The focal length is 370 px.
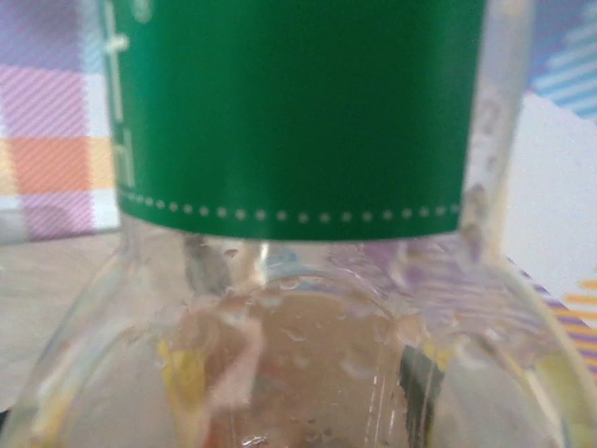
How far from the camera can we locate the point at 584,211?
0.199m

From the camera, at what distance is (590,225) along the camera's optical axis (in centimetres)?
19.8

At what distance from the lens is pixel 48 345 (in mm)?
430

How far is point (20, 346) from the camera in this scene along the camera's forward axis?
0.425 metres

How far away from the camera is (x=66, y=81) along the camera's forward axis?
43.9 cm

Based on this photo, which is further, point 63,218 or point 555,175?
point 63,218

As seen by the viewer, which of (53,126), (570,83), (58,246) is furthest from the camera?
(58,246)

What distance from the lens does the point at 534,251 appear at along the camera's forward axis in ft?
0.730

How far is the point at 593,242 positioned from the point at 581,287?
26 mm

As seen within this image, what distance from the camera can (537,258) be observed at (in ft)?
0.726

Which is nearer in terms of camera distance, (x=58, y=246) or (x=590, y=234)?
(x=590, y=234)

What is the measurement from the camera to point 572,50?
0.639 feet

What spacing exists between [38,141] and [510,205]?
1.739 ft

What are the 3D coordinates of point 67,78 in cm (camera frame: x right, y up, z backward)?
(-27.3, 17.6, -43.7)

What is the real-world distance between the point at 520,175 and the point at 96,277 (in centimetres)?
52.6

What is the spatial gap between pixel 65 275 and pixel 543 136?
56.9 centimetres

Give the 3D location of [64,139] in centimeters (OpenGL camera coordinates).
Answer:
(-30.3, 11.3, -48.0)
